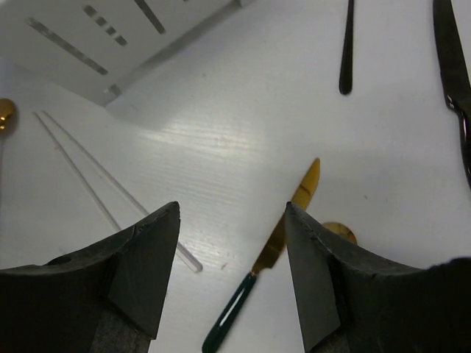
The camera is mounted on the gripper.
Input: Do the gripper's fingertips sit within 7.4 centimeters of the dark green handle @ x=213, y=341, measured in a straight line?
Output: No
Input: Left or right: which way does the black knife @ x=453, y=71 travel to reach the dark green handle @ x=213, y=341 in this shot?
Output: Left
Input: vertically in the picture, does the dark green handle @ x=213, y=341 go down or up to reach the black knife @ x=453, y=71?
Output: Up
